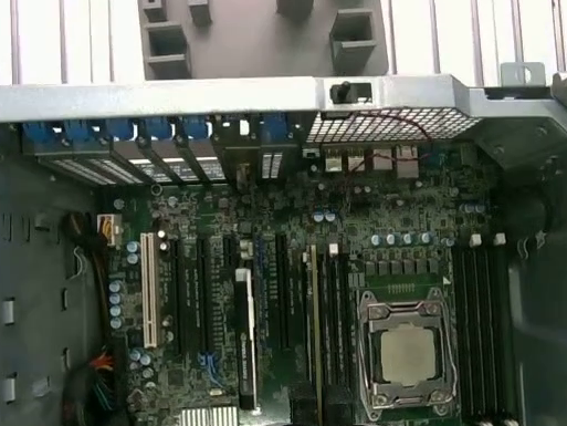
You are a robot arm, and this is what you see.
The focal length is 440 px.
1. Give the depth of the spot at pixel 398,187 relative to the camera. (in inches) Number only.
14.1
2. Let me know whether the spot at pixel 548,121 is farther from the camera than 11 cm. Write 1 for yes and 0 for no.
1
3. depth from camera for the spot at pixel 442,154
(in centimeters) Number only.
35.3
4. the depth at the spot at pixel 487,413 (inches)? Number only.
13.2
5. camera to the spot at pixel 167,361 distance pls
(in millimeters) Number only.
333
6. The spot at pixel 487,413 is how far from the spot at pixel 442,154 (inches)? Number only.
8.3
